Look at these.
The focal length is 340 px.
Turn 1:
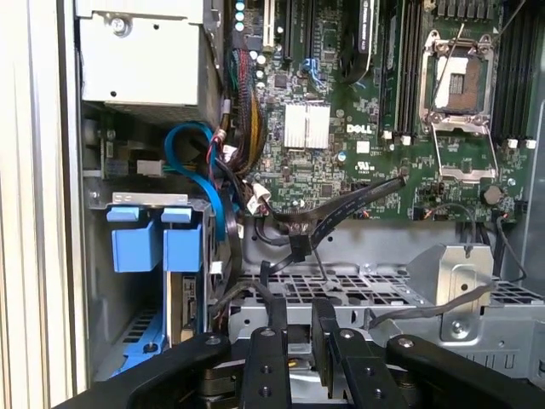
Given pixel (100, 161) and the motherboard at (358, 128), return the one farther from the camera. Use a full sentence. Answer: From the camera's viewpoint, the farther of pixel (100, 161) and the motherboard at (358, 128) is the motherboard at (358, 128).
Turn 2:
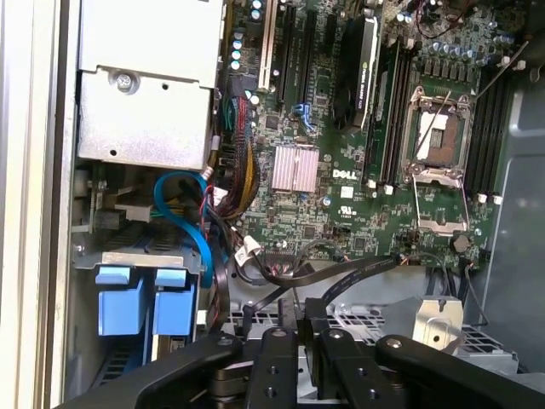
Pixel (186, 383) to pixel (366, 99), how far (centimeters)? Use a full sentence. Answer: Measured in 3D, the distance from pixel (186, 383) to pixel (366, 99) is 23.8 cm.
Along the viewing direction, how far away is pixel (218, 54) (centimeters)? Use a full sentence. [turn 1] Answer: Pixel (218, 54) lies at roughly 26.7 cm from the camera.
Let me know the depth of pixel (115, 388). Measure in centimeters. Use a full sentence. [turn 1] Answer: The z-distance from the camera to pixel (115, 388) is 8.6 cm.
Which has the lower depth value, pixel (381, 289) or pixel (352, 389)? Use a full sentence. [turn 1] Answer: Between pixel (381, 289) and pixel (352, 389), the one closer to the camera is pixel (352, 389).
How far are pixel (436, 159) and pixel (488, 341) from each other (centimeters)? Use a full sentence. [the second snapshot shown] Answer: The vector from pixel (436, 159) to pixel (488, 341) has a length of 19.7 cm.
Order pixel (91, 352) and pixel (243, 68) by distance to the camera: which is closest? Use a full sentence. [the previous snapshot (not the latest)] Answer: Of pixel (91, 352) and pixel (243, 68), the camera is closer to pixel (91, 352).
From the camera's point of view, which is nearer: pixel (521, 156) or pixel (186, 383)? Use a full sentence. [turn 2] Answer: The nearer to the camera, of pixel (521, 156) and pixel (186, 383), is pixel (186, 383).
